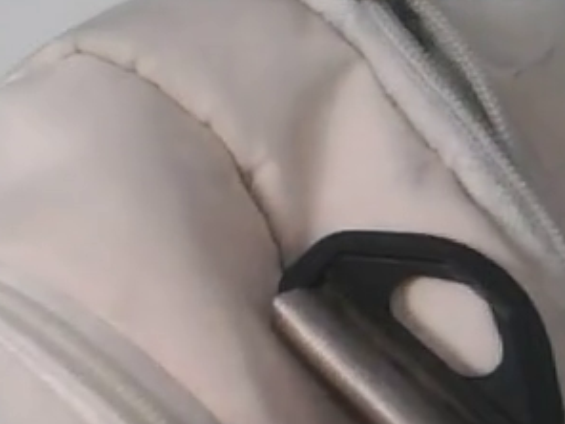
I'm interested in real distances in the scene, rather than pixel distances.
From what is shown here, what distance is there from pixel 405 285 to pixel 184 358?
52 millimetres

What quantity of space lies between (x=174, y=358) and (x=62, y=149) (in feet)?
0.155

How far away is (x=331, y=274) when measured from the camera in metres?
0.165

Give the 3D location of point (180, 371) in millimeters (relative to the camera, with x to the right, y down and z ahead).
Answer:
(-15, 23, 133)

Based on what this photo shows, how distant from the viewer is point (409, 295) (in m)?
0.170

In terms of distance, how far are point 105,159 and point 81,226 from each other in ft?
0.049

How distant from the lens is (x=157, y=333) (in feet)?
0.446

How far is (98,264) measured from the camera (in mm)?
143

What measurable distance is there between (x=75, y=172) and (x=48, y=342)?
0.035m

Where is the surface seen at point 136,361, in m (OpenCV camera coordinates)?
(-0.021, 0.021, 0.132)

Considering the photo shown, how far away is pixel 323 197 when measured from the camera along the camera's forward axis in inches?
7.22

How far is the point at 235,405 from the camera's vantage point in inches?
5.14

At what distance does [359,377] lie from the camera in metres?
0.149

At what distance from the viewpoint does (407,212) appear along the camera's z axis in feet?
0.591

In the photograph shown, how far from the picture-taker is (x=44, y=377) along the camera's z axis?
0.130m

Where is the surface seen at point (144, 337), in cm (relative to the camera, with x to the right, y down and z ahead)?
(-2.0, 1.8, 13.6)
